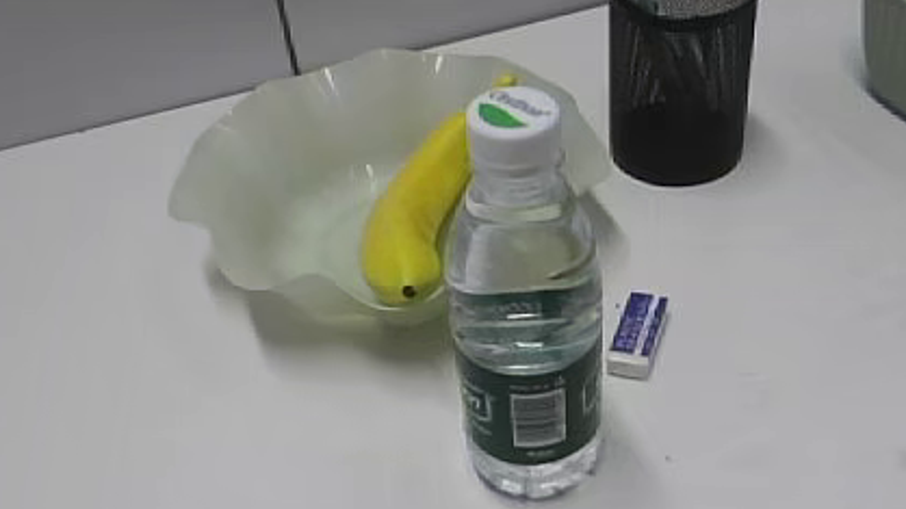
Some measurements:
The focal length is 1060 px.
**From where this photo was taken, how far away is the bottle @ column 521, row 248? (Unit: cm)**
36 cm.

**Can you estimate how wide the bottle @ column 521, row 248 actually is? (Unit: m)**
0.05 m.

